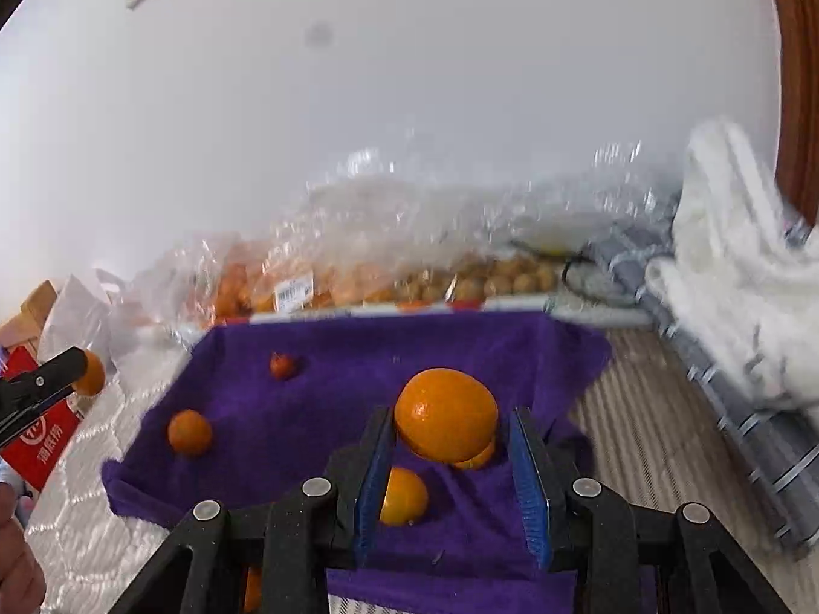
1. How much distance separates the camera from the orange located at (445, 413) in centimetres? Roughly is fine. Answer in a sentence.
The orange located at (445, 413) sits about 11 cm away.
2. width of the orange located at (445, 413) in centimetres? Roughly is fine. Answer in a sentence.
It's about 3 cm across.
